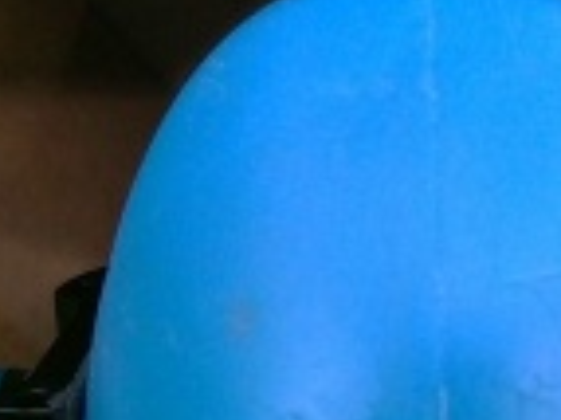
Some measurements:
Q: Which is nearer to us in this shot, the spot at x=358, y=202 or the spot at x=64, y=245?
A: The spot at x=358, y=202.
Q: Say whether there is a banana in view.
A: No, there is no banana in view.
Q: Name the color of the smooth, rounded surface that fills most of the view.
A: Bright blue
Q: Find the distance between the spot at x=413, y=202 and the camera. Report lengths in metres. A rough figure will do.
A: 0.07 metres.
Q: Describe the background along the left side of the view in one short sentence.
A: The background is brown, getting darker toward the top.
